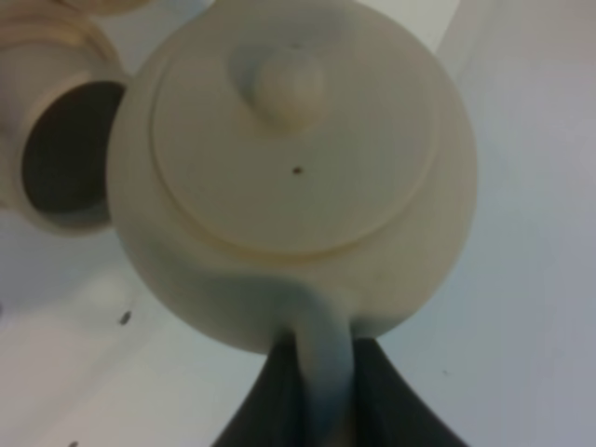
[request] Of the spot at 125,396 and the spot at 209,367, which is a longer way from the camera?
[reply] spot at 209,367
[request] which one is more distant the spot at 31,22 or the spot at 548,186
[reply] spot at 548,186
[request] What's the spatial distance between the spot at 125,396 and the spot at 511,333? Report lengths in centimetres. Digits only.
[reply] 29.3
